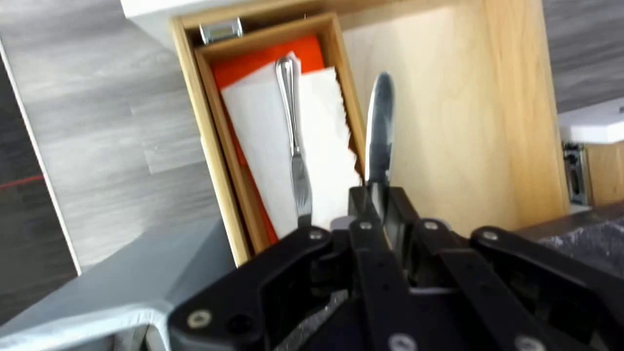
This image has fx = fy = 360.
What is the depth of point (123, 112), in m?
1.097
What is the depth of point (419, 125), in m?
0.463
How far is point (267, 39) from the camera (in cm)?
38.9
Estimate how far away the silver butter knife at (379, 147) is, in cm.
16.0
